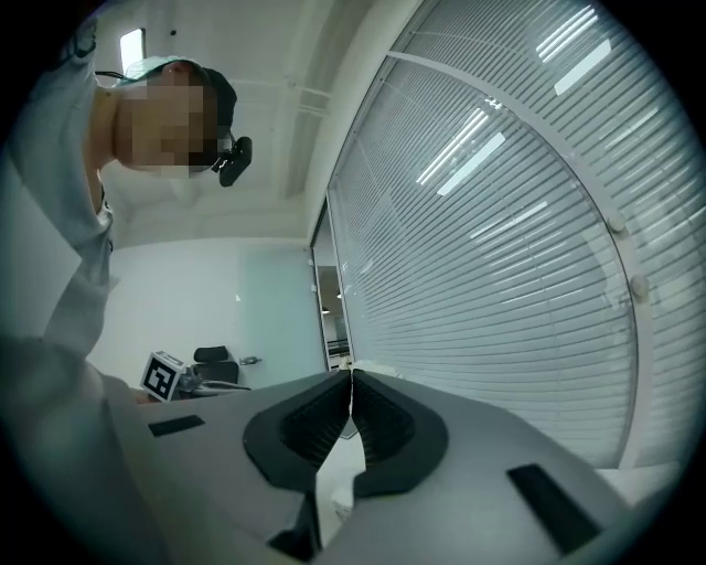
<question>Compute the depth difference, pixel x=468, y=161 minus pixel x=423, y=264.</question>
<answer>Looks like -7.3in.</answer>
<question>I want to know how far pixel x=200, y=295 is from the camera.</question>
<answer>I'd estimate 57.0in.</answer>
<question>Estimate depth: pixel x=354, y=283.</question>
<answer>The depth is 37.9in.</answer>
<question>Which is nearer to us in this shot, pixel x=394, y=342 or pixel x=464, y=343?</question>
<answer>pixel x=464, y=343</answer>
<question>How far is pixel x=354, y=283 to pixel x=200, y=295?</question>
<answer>They're about 70.3in apart.</answer>
